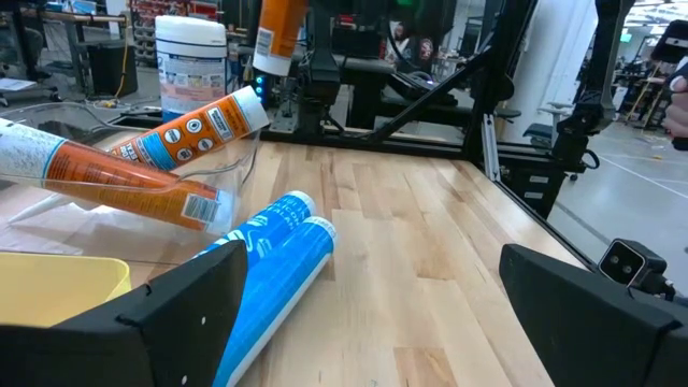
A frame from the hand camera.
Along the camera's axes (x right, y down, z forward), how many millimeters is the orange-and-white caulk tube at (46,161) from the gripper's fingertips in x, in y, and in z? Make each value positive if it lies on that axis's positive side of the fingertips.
[-261, -49, 178]
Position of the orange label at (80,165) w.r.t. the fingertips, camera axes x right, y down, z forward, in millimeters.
[-238, -47, 185]
